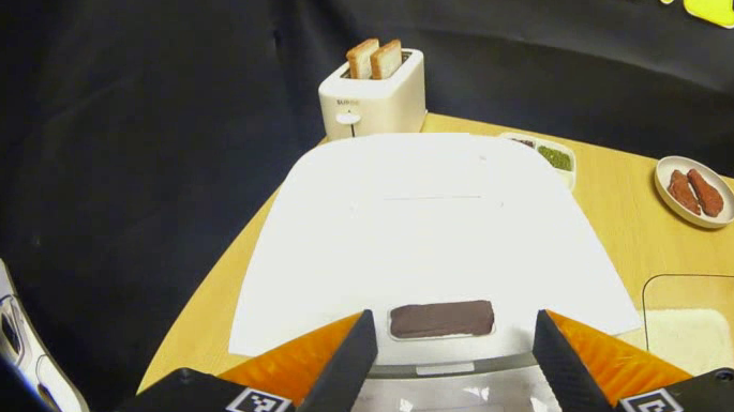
Find the depth of the spot at (x=220, y=274). 16.1 inches
I'd like to know how much farther the spot at (x=645, y=169) is than the spot at (x=598, y=408) from where the camera is. 16.2 inches
the spot at (x=713, y=139) further than 37 inches from cam
(Y/N) N
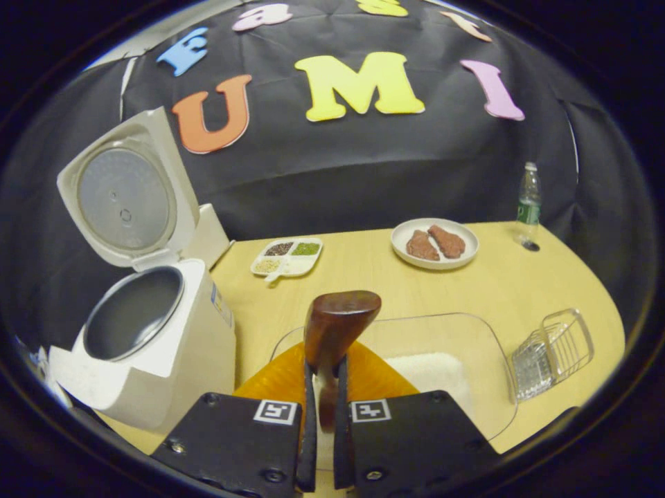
Find the depth of the spot at (x=404, y=131). 21.3 inches
the spot at (x=142, y=234) further than 21 inches from cam
(Y/N) N
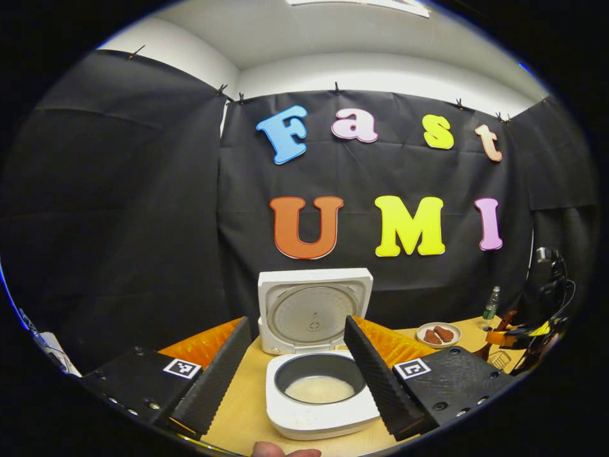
Find the depth of the spot at (x=327, y=346). 15.6 inches
the spot at (x=176, y=263) further than 16 inches from cam
(Y/N) Y
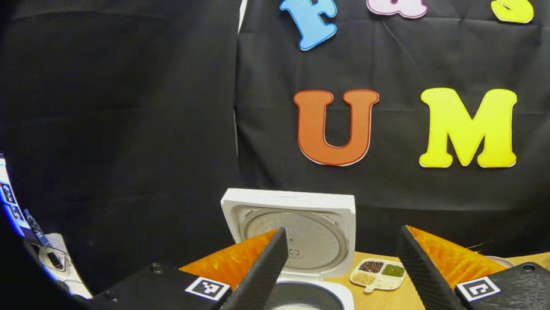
Find the depth of the spot at (x=425, y=149). 24.9 inches
the spot at (x=380, y=79) further than 15 inches from cam
(Y/N) Y
